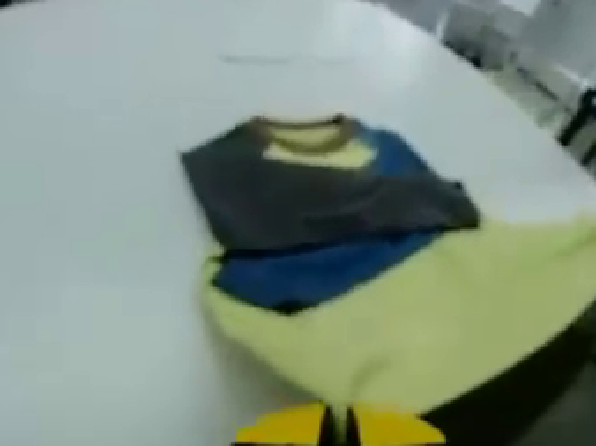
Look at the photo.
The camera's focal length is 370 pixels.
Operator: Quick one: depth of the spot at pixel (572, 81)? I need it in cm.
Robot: approx. 173.4 cm
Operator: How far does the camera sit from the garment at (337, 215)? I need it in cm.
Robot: approx. 37.6 cm
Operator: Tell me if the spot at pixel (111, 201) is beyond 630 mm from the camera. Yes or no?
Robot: no
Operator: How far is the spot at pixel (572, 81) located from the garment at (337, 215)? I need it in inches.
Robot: approx. 90.2 in
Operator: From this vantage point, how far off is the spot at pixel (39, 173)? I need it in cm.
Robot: approx. 34.1 cm
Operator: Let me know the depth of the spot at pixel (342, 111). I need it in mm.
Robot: approx. 551 mm
